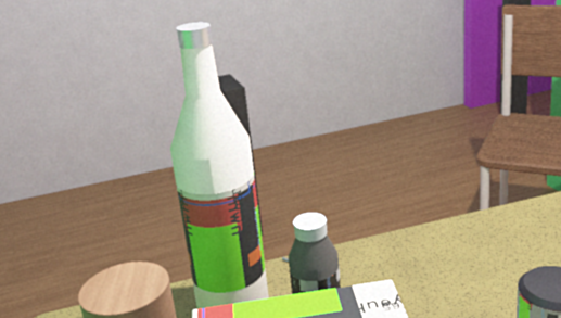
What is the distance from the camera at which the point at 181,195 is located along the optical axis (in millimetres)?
644

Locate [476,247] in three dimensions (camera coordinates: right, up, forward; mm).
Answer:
(228, -103, 767)

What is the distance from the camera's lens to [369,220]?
266.1 centimetres

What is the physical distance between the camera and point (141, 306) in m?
0.220

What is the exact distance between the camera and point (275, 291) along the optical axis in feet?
2.404

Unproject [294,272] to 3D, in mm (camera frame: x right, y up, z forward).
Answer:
(13, -105, 623)

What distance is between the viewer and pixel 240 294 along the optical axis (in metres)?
0.676

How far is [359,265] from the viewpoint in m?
0.761

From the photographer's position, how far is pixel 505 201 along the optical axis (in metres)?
2.458

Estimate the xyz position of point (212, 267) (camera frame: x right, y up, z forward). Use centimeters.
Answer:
(-6.6, -10.6, 66.1)

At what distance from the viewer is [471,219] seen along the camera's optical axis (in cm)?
82.5

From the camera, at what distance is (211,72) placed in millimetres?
607
